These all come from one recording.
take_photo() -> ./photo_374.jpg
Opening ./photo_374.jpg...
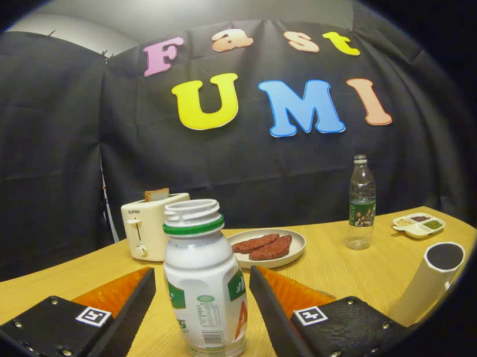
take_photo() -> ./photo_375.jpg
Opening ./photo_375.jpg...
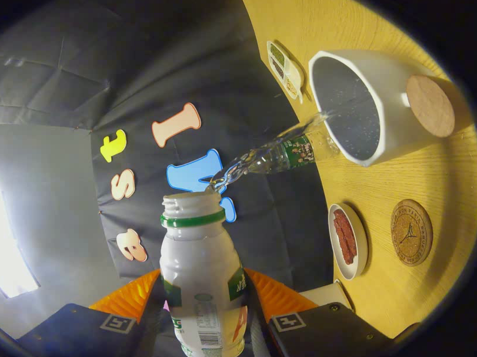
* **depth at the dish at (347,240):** 33.6 cm
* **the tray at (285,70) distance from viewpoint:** 38.8 cm
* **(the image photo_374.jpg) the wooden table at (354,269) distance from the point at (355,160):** 24.8 cm
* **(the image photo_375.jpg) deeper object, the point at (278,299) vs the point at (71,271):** The point at (71,271)
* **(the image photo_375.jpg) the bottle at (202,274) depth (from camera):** 9.0 cm
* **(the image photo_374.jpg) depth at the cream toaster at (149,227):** 36.3 cm
